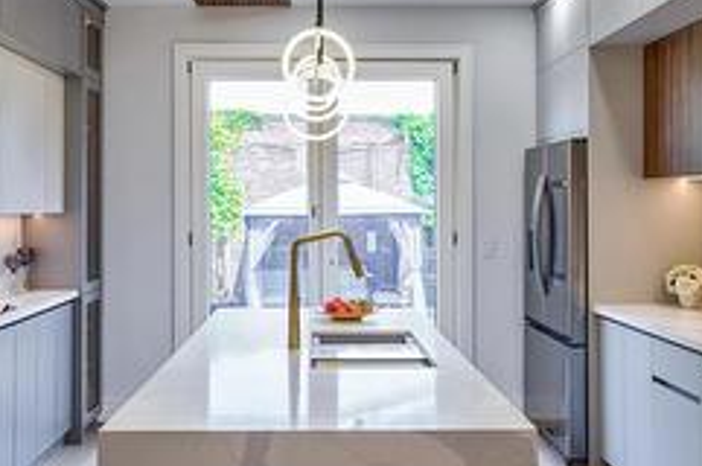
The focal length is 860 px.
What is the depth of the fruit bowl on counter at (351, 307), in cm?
353.1
